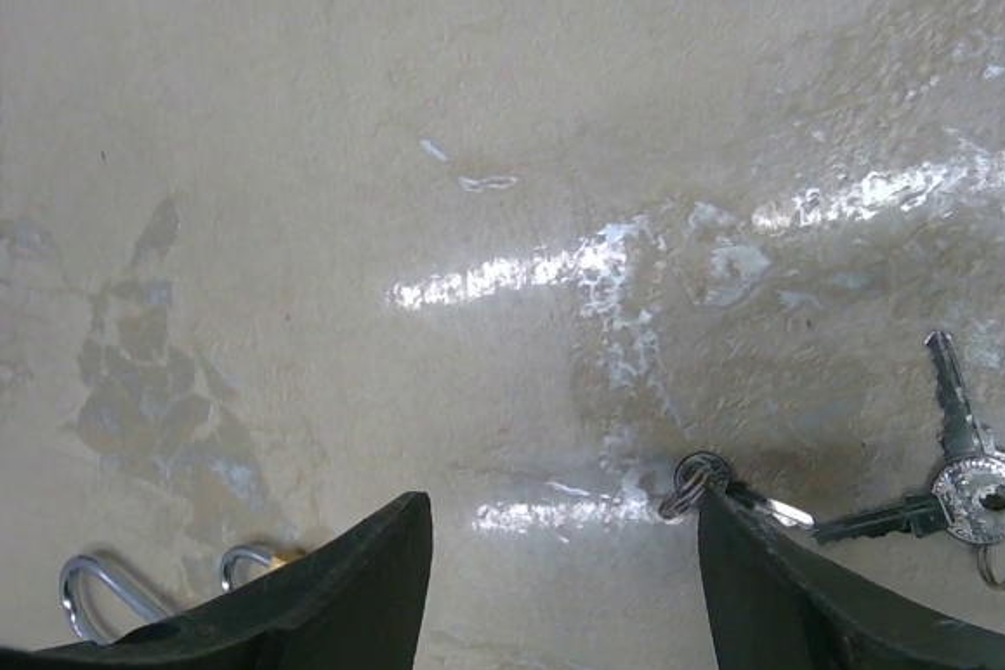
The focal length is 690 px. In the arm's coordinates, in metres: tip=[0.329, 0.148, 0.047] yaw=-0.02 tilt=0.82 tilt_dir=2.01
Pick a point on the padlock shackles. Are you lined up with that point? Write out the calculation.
Padlock shackles: pixel (96, 591)
Spot straight below the gripper: (623, 473)
Gap right in the picture ≈ -0.247 m
Gap up in the picture ≈ -0.077 m
Picture right, in the arm's axes = (cos(yaw), sin(yaw)) = (cos(-0.02), sin(-0.02)) = (1.000, -0.020)
Picture up, in the arm's axes = (-sin(yaw), cos(yaw)) = (0.020, 1.000)
Move = gap right × picture right + gap up × picture up = -0.247 × (1.000, -0.020) + (-0.077) × (0.020, 1.000) = (-0.249, -0.072) m
Goal = tip + move = (0.329, 0.148) + (-0.249, -0.072) = (0.080, 0.076) m
Length of the move = √((-0.249)² + (-0.072)²) = 0.259 m
Lined up (within 0.02 m)? 0.259 ≥ 0.02, so no
